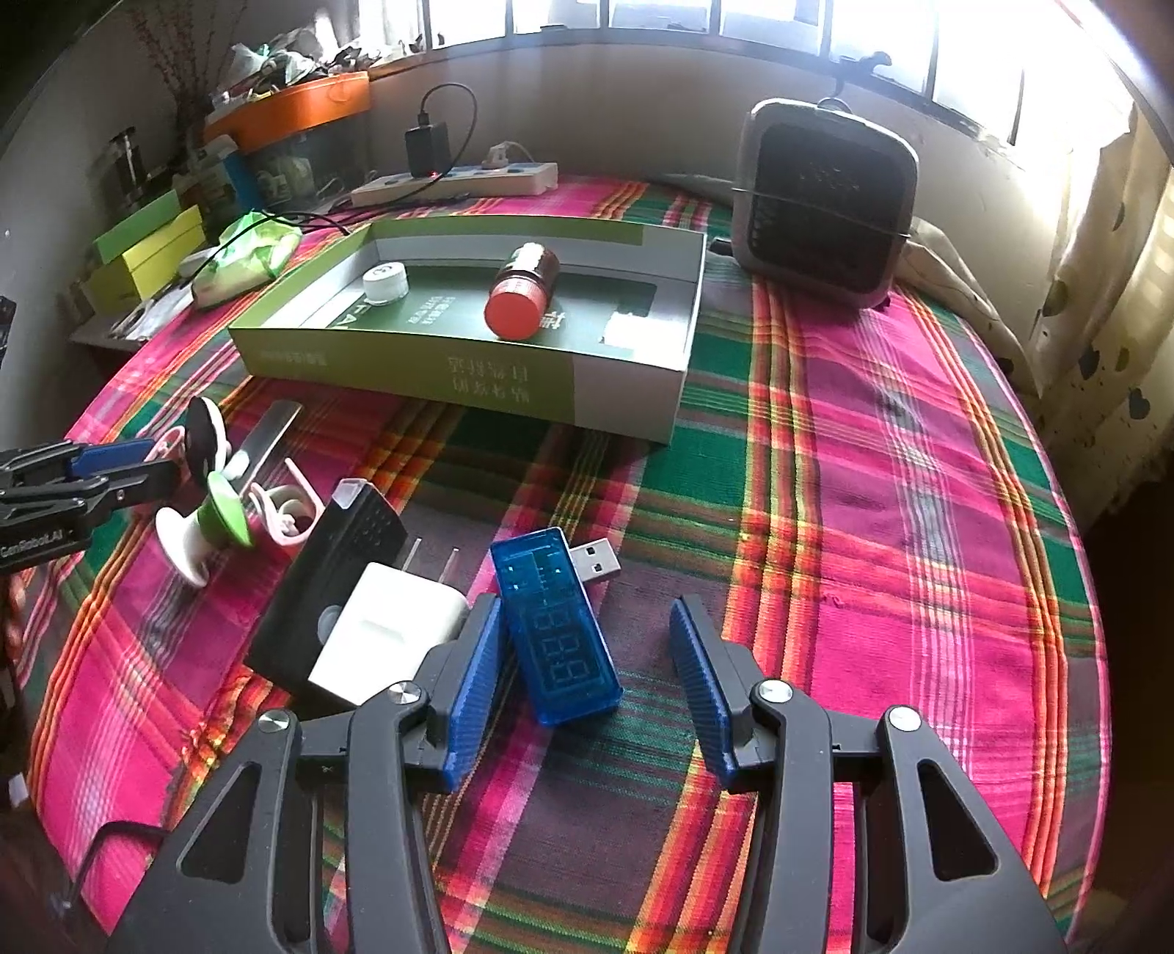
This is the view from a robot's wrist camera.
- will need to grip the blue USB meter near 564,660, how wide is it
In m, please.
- 0.022 meters.
